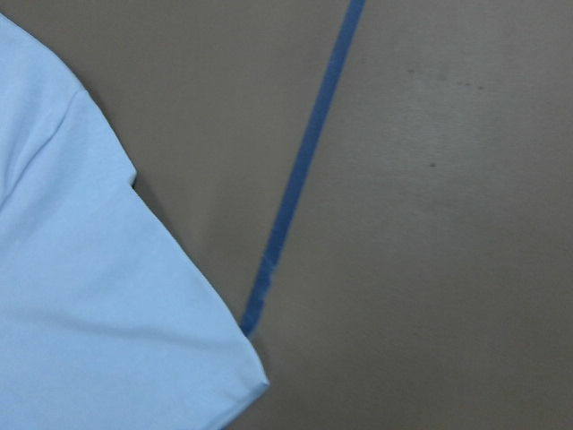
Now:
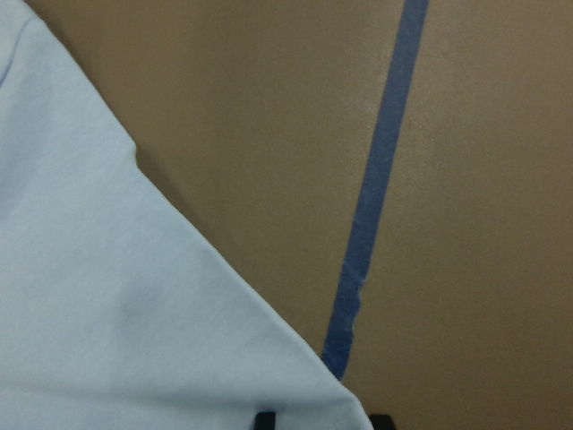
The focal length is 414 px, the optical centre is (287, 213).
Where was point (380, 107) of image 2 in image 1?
[298, 154]
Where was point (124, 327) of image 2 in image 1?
[119, 287]
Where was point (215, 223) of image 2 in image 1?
[182, 225]
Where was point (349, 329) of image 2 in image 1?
[262, 298]
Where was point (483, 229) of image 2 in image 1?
[356, 238]
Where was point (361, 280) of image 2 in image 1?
[273, 268]
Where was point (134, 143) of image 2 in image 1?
[135, 170]
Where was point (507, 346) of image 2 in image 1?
[364, 316]
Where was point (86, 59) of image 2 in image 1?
[111, 115]
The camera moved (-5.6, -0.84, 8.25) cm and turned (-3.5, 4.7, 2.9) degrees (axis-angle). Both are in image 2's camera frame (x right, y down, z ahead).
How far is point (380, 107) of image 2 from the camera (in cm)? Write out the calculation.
Match in image 1: (298, 154)
Lens distortion: small
Without the rotation = (298, 154) rotated by (3.5, -4.7, -2.9) degrees = (260, 128)
Shift in x = 260 - 380 = -120 px
Pixels from centre = 260 - 287 = -27 px
Depth = (focal length * move right - pixels from centre * move ahead) / shift = (414 * (-5.6) - (-27) * 8.25) / (-120) = (-2318.4 - (-222.75)) / (-120) = -2095.65 / (-120) = 17.5 cm
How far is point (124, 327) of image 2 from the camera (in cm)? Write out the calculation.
Match in image 1: (119, 287)
Lens distortion: small
Without the rotation = (119, 287) rotated by (3.5, -4.7, -2.9) degrees = (83, 273)
Shift in y = 273 - 327 = -54 px
Pixels from centre = 273 - 213 = 60 px
Depth = (focal length * move down - pixels from centre * move ahead) / shift = (414 * (-0.84) - 60 * 8.25) / (-54) = (-347.76 - 495) / (-54) = -842.76 / (-54) = 15.6 cm
